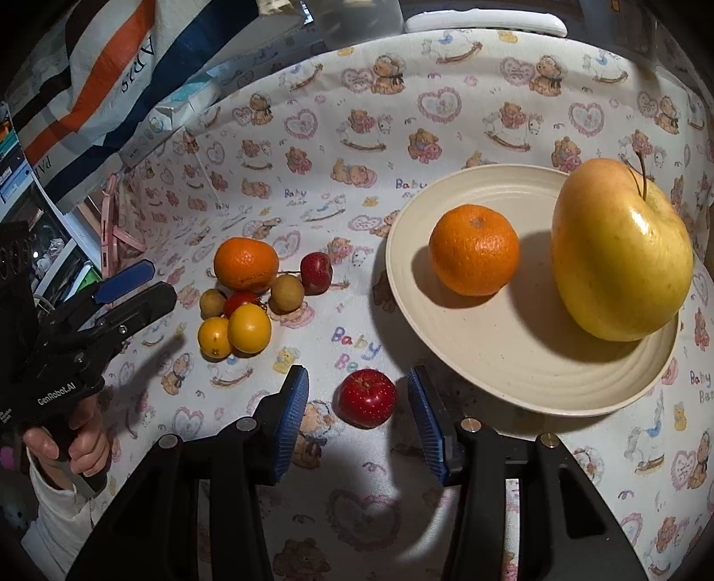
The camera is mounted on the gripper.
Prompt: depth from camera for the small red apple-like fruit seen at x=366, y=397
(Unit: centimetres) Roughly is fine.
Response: 11

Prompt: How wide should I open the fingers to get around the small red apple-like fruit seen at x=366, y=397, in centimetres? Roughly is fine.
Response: 3

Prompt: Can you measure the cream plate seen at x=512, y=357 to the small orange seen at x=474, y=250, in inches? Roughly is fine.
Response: 2

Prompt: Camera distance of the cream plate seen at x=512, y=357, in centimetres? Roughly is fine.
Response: 12

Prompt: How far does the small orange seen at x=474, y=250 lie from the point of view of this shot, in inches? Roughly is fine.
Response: 5

